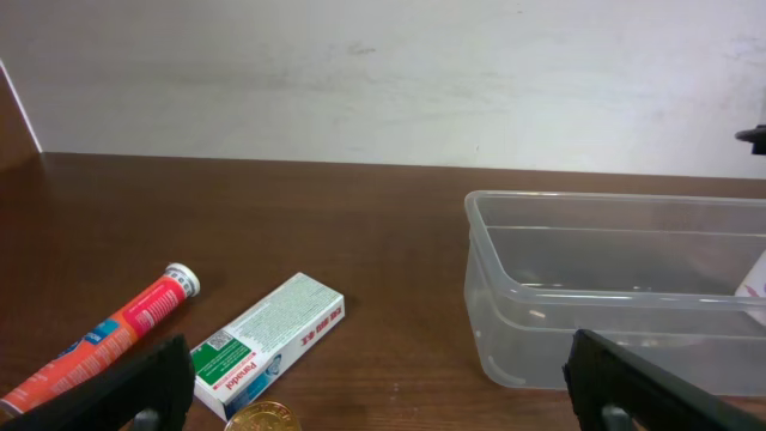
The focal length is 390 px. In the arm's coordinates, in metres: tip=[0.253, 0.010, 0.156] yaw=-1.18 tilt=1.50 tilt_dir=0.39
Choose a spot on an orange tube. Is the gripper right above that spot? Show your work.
Orange tube: at (93, 352)
Where the gripper would land: below the picture
Offset right in the picture ≈ -0.197 m
Offset up in the picture ≈ 0.119 m
Picture right, in the arm's axes = (cos(yaw), sin(yaw)) = (cos(-1.18), sin(-1.18)) = (0.381, -0.925)
Picture up, in the arm's axes = (-sin(yaw), cos(yaw)) = (0.925, 0.381)
Move = offset right * picture right + offset up * picture up = -0.197 * (0.381, -0.925) + 0.119 * (0.925, 0.381) = (0.035, 0.228) m
Goal = tip + move = (0.253, 0.010) + (0.035, 0.228) = (0.288, 0.238) m
Distance to move = sqrt(0.035^2 + 0.228^2) = 0.231 m
Lined up (within 0.02 m)? 0.231 >= 0.02, so no
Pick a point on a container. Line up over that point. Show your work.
Container: at (624, 265)
Where the gripper would land: below the picture
Offset right in the picture ≈ 0.231 m
Offset up in the picture ≈ 0.227 m
Picture right, in the arm's axes = (cos(yaw), sin(yaw)) = (cos(-1.18), sin(-1.18)) = (0.381, -0.925)
Picture up, in the arm's axes = (-sin(yaw), cos(yaw)) = (0.925, 0.381)
Move = offset right * picture right + offset up * picture up = 0.231 * (0.381, -0.925) + 0.227 * (0.925, 0.381) = (0.298, -0.127) m
Goal = tip + move = (0.253, 0.010) + (0.298, -0.127) = (0.551, -0.117) m
Distance to move = sqrt(0.298^2 + (-0.127)^2) = 0.324 m
Lined up to begin with (within 0.02 m)? 0.324 >= 0.02, so no
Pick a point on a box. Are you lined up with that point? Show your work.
Box: at (248, 353)
Where the gripper would land: below the picture
Offset right in the picture ≈ -0.088 m
Offset up in the picture ≈ 0.118 m
Picture right, in the arm's axes = (cos(yaw), sin(yaw)) = (cos(-1.18), sin(-1.18)) = (0.381, -0.925)
Picture up, in the arm's axes = (-sin(yaw), cos(yaw)) = (0.925, 0.381)
Move = offset right * picture right + offset up * picture up = -0.088 * (0.381, -0.925) + 0.118 * (0.925, 0.381) = (0.076, 0.126) m
Goal = tip + move = (0.253, 0.010) + (0.076, 0.126) = (0.329, 0.136) m
Distance to move = sqrt(0.076^2 + 0.126^2) = 0.147 m
Lined up (within 0.02 m)? 0.147 >= 0.02, so no
